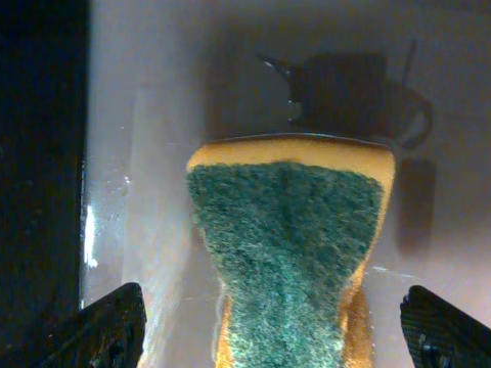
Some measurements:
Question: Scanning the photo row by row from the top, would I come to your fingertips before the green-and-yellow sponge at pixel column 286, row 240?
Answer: No.

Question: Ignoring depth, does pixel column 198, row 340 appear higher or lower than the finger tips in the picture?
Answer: Pixel column 198, row 340 is lower in the picture.

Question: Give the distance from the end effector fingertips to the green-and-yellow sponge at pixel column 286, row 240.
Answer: Estimated at 0.9 in.

